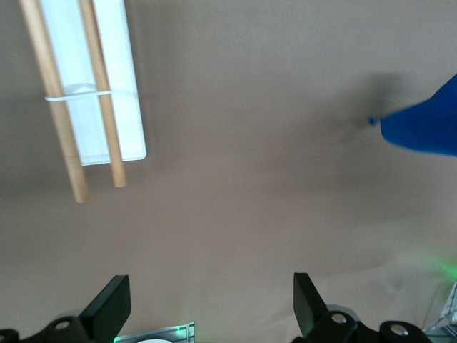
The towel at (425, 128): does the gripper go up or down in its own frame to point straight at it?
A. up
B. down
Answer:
A
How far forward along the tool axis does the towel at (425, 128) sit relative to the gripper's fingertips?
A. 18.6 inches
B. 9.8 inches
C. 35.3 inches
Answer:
B
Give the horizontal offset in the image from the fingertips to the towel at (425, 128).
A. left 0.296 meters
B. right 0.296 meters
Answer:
B
